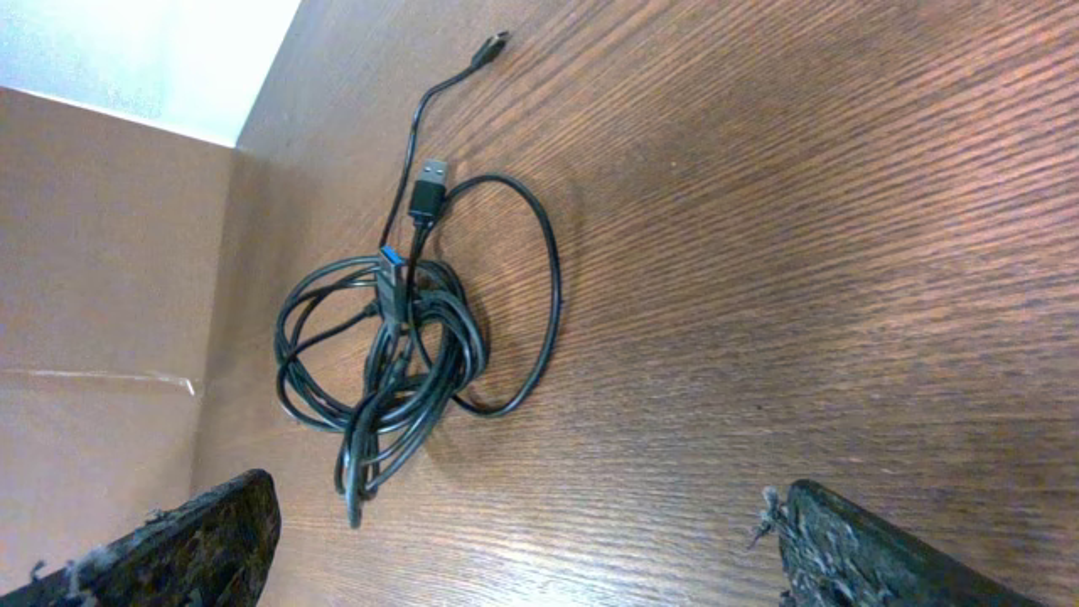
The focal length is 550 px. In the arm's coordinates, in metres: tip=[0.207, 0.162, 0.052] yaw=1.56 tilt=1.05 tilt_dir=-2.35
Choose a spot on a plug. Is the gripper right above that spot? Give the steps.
Plug: pixel (493, 48)
Going straight down, the gripper lands at: (743, 480)
Offset right in the picture ≈ -0.110 m
Offset up in the picture ≈ 0.185 m
Picture right, in the arm's axes = (cos(yaw), sin(yaw)) = (cos(1.56), sin(1.56)) = (0.011, 1.000)
Picture up, in the arm's axes = (-sin(yaw), cos(yaw)) = (-1.000, 0.011)
Move = offset right × picture right + offset up × picture up = -0.110 × (0.011, 1.000) + 0.185 × (-1.000, 0.011) = (-0.186, -0.108) m
Target = tip + move = (0.207, 0.162) + (-0.186, -0.108) = (0.021, 0.054) m
Distance to move = √((-0.186)² + (-0.108)²) = 0.215 m
Lined up (within 0.02 m)? 0.215 ≥ 0.02, so no
